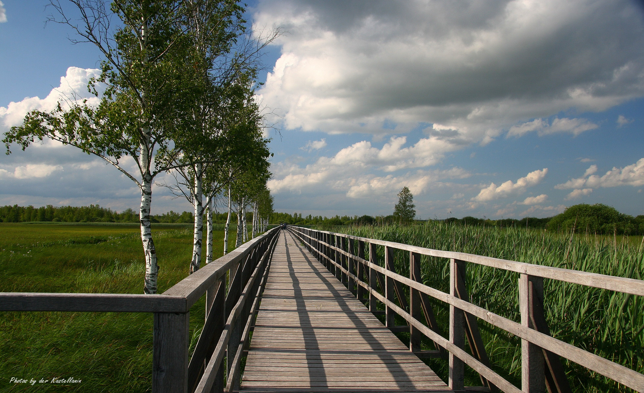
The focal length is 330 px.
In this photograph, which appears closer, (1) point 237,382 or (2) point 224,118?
(1) point 237,382

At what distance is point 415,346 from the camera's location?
383cm

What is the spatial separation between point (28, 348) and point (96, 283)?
529cm

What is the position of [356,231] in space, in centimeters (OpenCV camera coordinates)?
(124, 125, 1205)

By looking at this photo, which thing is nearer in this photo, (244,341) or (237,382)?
(237,382)

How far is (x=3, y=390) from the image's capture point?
114 inches

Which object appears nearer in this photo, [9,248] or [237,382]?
[237,382]

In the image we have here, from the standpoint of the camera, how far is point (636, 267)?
370 centimetres

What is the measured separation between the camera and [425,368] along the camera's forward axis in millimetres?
3416

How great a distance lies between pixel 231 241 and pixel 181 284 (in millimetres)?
33824

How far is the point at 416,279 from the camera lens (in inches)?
147

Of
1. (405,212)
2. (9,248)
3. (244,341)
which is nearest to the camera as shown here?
(244,341)

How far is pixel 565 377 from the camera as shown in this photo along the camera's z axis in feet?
6.75

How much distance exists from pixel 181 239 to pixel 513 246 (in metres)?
27.7

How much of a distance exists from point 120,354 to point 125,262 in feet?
42.9

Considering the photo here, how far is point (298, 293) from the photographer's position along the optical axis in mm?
7012

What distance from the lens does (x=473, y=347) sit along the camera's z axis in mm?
2908

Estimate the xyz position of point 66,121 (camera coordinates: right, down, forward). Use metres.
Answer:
(-6.98, -2.04, 9.12)

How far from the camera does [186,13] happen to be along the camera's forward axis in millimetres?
11219

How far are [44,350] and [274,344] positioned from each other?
8.61 feet

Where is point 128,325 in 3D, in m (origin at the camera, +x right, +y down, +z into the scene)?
(-2.65, 1.78, 4.59)

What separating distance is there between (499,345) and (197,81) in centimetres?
1121

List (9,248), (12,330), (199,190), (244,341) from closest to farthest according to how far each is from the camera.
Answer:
(244,341) → (12,330) → (199,190) → (9,248)
